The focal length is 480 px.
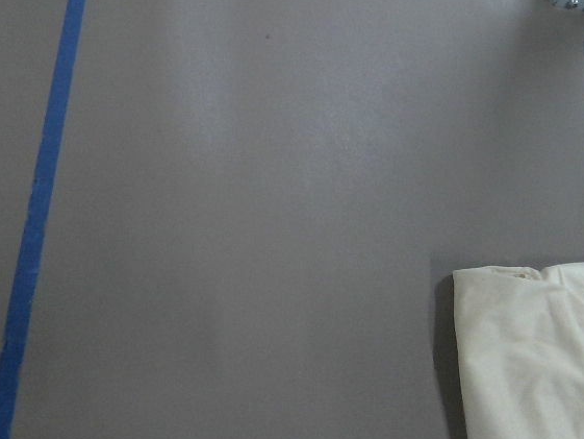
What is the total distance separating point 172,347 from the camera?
9.36 inches

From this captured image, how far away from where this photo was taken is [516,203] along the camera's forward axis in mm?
335

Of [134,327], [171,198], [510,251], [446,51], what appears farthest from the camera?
[446,51]

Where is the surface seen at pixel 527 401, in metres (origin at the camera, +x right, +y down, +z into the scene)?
(0.135, 0.105, 0.277)

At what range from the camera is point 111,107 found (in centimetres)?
27.4

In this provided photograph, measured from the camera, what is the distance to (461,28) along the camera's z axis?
1.247 ft

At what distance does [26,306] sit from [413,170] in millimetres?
237

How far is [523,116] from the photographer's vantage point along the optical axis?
14.38 inches

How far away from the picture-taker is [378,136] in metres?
0.321

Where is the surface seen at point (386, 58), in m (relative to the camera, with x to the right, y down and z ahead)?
(0.067, -0.114, 0.347)

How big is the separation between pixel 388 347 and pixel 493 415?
0.068m

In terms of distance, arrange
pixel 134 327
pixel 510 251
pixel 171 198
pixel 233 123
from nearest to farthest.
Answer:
1. pixel 134 327
2. pixel 171 198
3. pixel 233 123
4. pixel 510 251

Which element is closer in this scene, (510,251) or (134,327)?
(134,327)

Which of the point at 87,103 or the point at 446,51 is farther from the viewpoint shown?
the point at 446,51

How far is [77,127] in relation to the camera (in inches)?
10.40

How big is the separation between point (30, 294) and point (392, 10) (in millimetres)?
309

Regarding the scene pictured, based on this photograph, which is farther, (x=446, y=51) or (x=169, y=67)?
(x=446, y=51)

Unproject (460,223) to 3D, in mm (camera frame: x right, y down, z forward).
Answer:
(109, 3, 315)

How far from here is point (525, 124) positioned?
363 millimetres

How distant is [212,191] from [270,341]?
89 mm

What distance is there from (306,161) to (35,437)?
20.0 centimetres

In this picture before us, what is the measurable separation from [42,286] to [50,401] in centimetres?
5.4

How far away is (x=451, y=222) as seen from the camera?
0.313 meters
